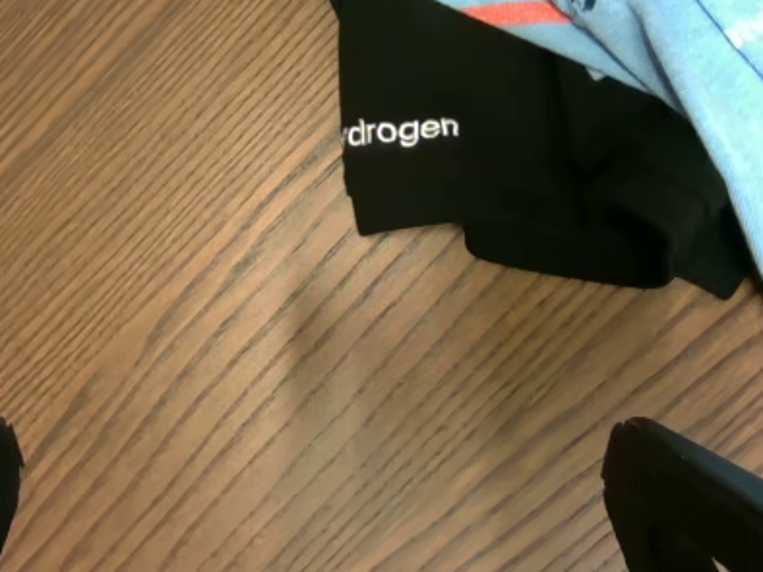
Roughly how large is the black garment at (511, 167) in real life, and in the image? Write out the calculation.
Actual size ~ 14.8 cm
Edges: (341, 87), (744, 277)
Size in the image = sqrt((744 - 341)**2 + (277 - 87)**2) = 446 px
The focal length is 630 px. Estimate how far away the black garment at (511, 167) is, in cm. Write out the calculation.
Distance = focal length * actual size / size in the image = 630 * 14.8 / 446 = 20.9 cm
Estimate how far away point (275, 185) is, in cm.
24.1
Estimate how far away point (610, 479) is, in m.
0.095
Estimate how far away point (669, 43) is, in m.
0.188
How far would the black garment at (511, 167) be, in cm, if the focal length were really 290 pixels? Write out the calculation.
Distance = focal length * actual size / size in the image = 290 * 14.8 / 446 = 9.6 cm
